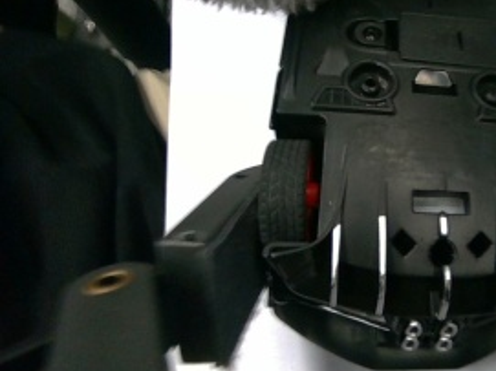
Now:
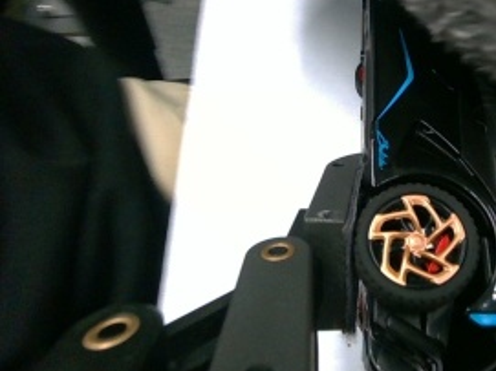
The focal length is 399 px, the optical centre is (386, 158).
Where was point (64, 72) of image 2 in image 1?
[80, 75]
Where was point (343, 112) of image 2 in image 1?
hidden
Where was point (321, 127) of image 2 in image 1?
hidden
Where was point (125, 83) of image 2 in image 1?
[140, 75]
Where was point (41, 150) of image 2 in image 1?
[65, 154]
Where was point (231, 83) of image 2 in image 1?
[210, 48]
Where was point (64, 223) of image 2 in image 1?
[96, 222]
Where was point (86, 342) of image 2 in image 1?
on the gripper
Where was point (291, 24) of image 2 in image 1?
out of view
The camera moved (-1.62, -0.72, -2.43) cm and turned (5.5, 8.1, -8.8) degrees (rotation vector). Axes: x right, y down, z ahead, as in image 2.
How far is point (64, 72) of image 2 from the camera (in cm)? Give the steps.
In image 1: (80, 75)
Lens distortion: small
Corrected for the turn = (80, 75) rotated by (-5.5, -8.1, 8.8) degrees = (4, 51)
Parallax in x = 4 - 64 = -60 px
Pixels from centre = 4 - 386 = -382 px
Depth = (focal length × move right - pixels from centre × move ahead) / parallax = (399 × (-1.62) - (-382) × (-2.43)) / (-60) = (-646.38 - 928.26) / (-60) = -1574.64 / (-60) = 26.2 cm
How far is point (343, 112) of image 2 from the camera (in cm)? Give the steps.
In image 1: hidden, so can't triangulate
Depth by eye ≈ 16.2 cm
